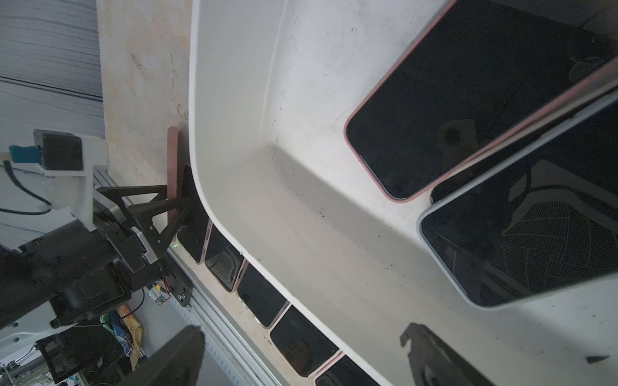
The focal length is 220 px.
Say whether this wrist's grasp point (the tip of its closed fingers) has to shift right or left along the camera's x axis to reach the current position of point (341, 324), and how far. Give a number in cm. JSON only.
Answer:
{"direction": "right", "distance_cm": 2.5}

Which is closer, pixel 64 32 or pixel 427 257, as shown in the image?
pixel 427 257

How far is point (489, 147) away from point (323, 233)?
0.440 feet

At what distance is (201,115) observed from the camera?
0.17 meters

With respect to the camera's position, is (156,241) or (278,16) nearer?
(278,16)

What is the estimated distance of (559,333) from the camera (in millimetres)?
144

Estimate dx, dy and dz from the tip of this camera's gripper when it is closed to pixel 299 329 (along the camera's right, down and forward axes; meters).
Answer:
(-0.009, 0.102, 0.186)

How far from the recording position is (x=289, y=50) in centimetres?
18.5

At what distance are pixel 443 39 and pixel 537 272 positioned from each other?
137mm

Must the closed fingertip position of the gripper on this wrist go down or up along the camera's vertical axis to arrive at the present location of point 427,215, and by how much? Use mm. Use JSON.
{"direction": "up", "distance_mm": 42}

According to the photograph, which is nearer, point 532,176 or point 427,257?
point 532,176

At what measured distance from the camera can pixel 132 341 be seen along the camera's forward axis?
0.64m

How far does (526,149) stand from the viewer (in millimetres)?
115

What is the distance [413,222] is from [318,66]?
0.14 metres

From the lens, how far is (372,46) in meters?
0.16

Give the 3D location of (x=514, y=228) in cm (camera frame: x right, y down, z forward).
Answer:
(12.2, 1.4, 12.7)

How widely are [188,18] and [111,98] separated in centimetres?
26.0

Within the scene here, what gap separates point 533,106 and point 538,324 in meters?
0.14

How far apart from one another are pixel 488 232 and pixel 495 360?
0.10 metres

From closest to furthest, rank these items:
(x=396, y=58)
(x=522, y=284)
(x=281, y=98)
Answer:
(x=522, y=284) → (x=396, y=58) → (x=281, y=98)

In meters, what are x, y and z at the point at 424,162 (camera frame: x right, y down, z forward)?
(0.078, -0.025, 0.143)

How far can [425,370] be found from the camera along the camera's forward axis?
7.8cm

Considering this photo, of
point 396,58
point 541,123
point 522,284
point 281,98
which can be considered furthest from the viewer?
point 281,98

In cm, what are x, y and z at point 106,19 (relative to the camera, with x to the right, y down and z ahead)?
(-30.8, -26.5, 33.5)

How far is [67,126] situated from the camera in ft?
1.46

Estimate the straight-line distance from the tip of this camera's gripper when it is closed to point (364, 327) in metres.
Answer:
0.08

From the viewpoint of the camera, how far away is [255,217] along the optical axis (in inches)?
7.67
